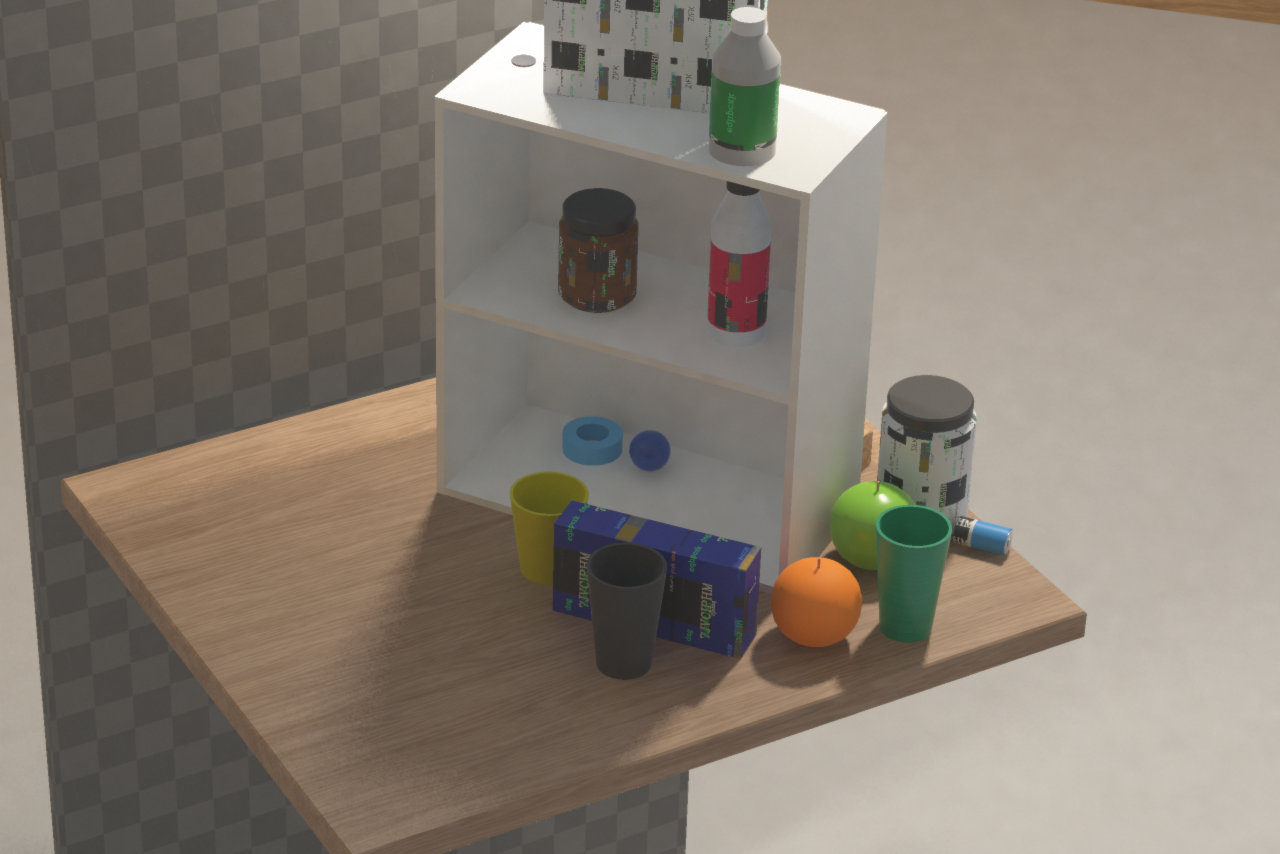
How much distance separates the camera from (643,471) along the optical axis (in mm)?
3393

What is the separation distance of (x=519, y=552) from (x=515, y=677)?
0.522 ft

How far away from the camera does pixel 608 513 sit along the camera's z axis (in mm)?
3173

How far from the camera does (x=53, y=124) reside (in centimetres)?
323.9

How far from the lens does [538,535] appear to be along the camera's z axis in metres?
3.209

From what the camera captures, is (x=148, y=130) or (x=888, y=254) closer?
(x=148, y=130)

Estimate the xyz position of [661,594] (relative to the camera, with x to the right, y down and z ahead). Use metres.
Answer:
(0.019, 0.146, 3.093)

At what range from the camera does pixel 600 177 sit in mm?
3313

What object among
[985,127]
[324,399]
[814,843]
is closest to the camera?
[324,399]

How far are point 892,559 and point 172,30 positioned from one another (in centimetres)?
82.0

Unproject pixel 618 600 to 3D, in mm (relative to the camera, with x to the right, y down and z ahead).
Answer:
(-19, 150, 3070)

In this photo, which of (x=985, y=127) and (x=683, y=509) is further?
(x=985, y=127)

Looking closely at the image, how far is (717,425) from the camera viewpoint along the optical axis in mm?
3394

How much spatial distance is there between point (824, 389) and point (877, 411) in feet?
6.274

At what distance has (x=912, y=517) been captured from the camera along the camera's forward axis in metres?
3.176

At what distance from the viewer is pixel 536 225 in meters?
3.369

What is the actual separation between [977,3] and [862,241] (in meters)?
3.128
